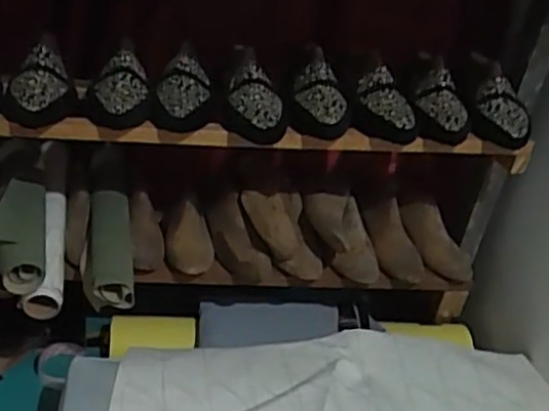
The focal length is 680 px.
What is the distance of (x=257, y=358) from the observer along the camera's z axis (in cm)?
97.3

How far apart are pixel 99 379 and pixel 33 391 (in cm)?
22.5

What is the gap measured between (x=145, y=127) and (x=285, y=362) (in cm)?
38.2

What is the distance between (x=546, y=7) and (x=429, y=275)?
44.6 centimetres

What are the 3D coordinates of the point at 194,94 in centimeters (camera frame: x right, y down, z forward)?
(-10.7, -14.8, 90.9)

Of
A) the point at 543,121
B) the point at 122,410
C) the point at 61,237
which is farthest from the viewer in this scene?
the point at 543,121

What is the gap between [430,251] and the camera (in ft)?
3.901

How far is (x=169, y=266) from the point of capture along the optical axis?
3.333 feet

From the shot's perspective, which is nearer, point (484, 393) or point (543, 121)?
point (484, 393)

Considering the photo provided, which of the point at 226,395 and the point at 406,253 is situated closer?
the point at 226,395

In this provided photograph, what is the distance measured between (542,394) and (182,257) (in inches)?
22.18

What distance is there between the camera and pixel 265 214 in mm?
1070

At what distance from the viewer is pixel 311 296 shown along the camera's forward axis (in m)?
1.201

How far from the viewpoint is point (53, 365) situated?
1.054m

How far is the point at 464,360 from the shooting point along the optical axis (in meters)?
1.055

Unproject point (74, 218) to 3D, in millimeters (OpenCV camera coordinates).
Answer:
(-307, 20, 1031)

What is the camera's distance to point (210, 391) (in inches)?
35.14

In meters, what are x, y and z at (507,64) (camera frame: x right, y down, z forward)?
(0.395, -0.241, 1.198)

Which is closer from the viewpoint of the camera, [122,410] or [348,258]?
[122,410]

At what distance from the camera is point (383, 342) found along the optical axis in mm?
1021

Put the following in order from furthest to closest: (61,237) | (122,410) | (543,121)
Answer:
(543,121)
(61,237)
(122,410)

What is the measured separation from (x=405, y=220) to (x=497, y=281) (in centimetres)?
18.5

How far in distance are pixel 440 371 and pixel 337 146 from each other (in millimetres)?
365
